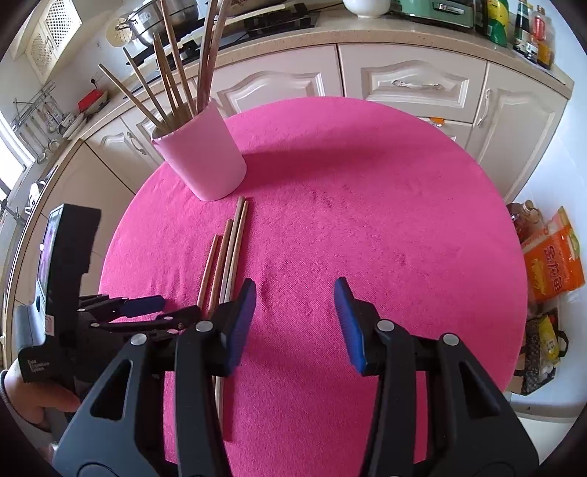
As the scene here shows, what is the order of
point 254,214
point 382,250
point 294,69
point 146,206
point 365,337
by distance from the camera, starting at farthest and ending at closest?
point 294,69 > point 146,206 > point 254,214 > point 382,250 > point 365,337

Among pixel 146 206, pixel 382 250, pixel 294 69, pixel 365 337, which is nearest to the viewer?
pixel 365 337

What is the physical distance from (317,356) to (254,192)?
187 mm

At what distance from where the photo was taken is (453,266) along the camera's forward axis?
16.5 cm

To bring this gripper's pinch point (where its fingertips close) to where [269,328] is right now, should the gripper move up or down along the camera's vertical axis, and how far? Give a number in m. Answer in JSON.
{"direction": "down", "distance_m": 0.050}

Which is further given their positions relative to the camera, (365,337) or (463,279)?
(463,279)

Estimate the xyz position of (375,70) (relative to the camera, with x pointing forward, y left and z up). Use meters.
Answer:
(0.430, -0.194, 0.379)

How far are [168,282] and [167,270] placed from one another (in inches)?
0.62

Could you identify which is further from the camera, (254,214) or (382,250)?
(254,214)

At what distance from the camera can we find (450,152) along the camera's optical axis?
0.226m

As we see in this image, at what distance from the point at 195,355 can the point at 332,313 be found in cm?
13.2

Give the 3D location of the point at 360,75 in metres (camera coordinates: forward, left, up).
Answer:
(0.451, -0.161, 0.372)

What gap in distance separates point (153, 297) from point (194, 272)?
55 millimetres

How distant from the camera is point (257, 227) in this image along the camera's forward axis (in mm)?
232

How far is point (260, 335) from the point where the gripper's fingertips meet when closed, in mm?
79

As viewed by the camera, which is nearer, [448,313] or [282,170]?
[448,313]

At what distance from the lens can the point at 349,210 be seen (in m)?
0.218

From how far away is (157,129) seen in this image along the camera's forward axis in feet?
0.674

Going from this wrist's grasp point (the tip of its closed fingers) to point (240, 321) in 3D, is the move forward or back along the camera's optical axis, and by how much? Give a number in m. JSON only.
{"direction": "back", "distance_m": 0.044}

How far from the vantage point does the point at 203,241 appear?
0.790ft

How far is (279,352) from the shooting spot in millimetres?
165

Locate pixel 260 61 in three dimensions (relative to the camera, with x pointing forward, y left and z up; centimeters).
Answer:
(45.1, 8.8, 41.1)

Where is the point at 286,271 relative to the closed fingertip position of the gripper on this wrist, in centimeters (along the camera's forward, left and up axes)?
(7.2, 0.9, -0.4)

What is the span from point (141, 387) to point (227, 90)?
670 mm

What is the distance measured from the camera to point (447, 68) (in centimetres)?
35.9

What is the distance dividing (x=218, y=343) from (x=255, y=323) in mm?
117

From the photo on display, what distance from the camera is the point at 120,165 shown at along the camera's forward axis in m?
0.876
